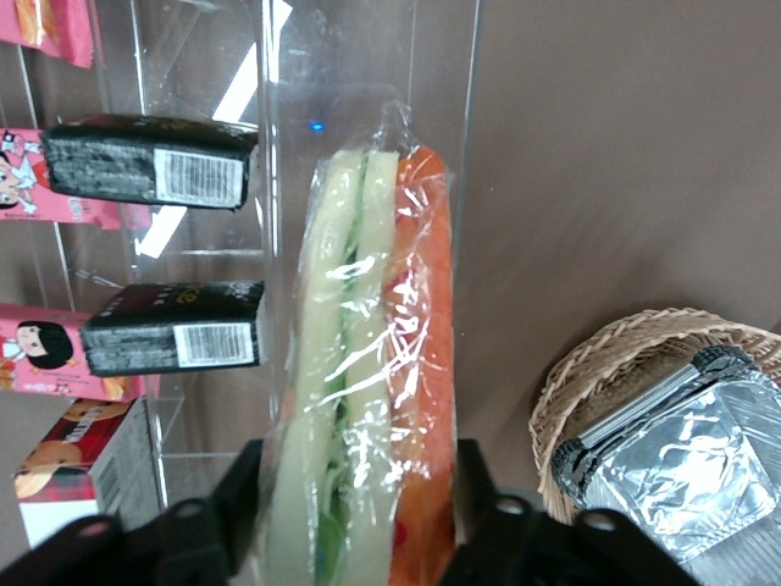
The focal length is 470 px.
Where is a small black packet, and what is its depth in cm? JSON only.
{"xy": [177, 326], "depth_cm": 20.2}
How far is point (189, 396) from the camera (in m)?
0.371
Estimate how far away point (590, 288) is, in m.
0.372
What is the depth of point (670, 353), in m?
0.341
